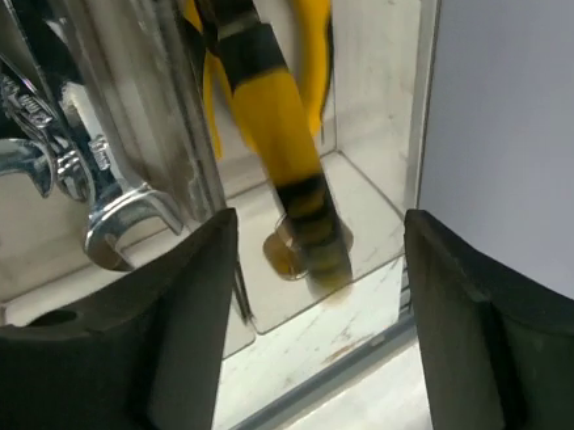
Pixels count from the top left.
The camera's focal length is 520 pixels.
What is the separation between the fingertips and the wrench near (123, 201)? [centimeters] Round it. Right now, the wrench near (123, 201) is 9 cm from the gripper tips.
